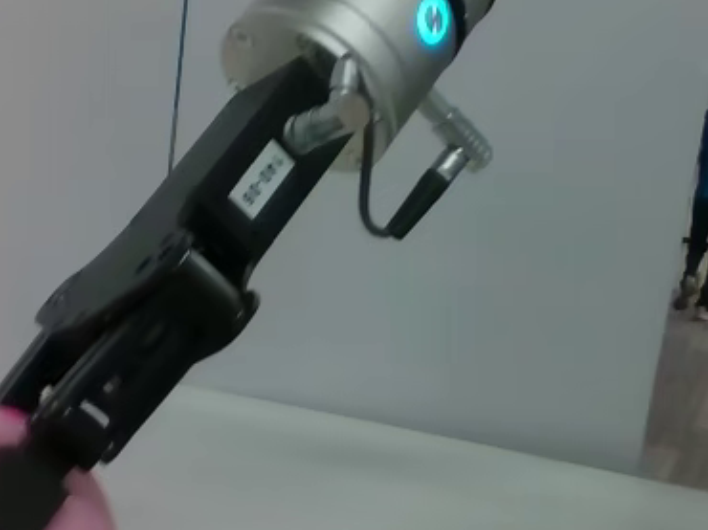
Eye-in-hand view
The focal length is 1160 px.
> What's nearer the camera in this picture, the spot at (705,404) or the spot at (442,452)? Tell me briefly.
The spot at (442,452), by the look of it.
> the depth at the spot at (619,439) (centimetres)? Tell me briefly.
Roughly 77.5 cm.
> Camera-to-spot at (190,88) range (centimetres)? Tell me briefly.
Depth: 83.6 cm.
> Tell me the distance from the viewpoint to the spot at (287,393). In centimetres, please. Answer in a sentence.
The depth is 84.3 cm.
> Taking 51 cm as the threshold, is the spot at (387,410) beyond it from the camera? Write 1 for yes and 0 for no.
1
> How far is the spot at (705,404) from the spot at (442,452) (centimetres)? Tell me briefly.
Looks like 260.4 cm.
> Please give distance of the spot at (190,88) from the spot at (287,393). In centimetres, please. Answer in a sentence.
They're about 22.8 cm apart.
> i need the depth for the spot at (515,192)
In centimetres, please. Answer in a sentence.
The depth is 78.3 cm.
